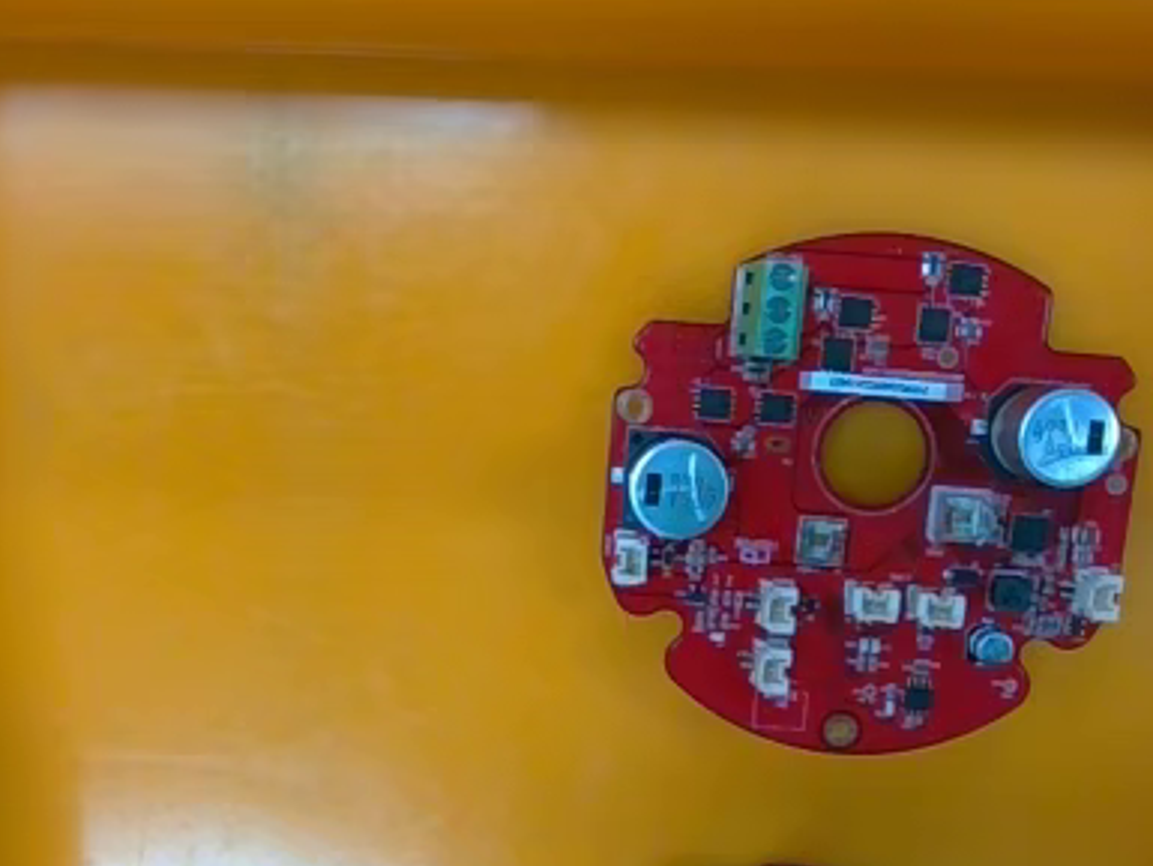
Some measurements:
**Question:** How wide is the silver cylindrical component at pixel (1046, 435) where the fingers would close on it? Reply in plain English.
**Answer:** About 19 millimeters across.

